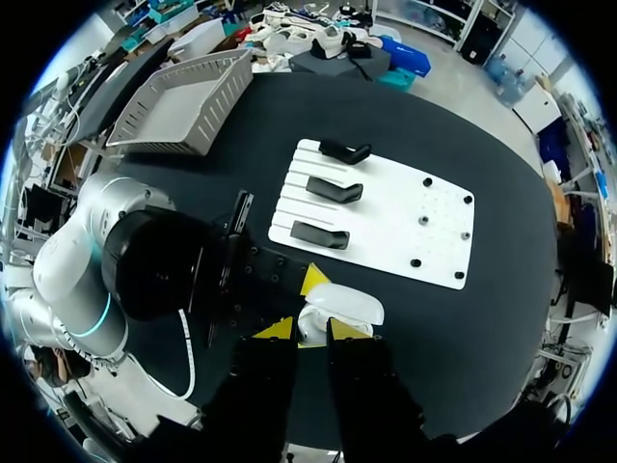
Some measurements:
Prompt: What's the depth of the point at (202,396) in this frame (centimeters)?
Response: It's roughly 25.5 cm from the lens.

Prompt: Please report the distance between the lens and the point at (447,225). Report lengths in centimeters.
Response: Maybe 25.3 cm.

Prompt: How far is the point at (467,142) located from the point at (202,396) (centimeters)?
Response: Somewhere around 69.7 cm.

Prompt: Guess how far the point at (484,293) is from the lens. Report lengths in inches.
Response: The point at (484,293) sits about 9.6 in away.

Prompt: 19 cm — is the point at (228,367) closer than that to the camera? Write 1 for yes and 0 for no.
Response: 0

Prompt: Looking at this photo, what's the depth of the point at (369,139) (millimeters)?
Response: 283 mm, roughly.

